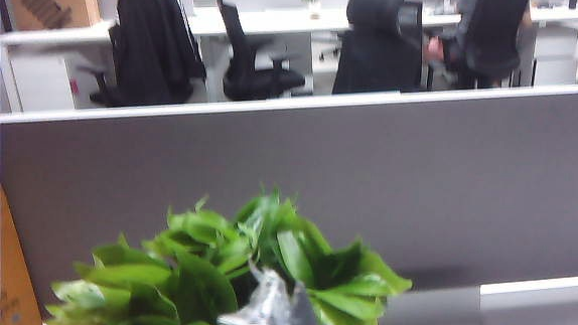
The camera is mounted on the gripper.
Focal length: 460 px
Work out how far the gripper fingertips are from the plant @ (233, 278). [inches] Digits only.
11.0
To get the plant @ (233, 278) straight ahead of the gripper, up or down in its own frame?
down
